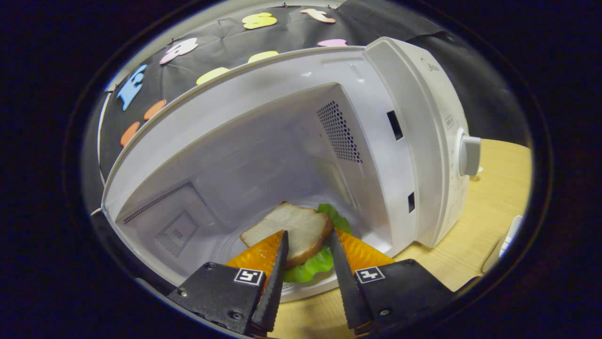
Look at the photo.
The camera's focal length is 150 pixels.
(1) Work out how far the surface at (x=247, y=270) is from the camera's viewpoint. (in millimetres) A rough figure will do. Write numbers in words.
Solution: Sixty-one millimetres.
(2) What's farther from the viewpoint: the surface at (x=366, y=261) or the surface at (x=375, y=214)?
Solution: The surface at (x=375, y=214).
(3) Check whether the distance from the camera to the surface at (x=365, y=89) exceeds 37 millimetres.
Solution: Yes.
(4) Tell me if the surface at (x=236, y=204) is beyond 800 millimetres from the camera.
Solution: No.
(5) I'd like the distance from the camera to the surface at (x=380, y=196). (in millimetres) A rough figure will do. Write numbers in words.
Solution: One hundred eight millimetres.
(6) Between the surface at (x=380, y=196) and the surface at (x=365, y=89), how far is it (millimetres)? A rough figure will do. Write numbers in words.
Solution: Ninety-two millimetres.
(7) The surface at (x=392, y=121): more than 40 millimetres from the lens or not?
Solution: Yes.
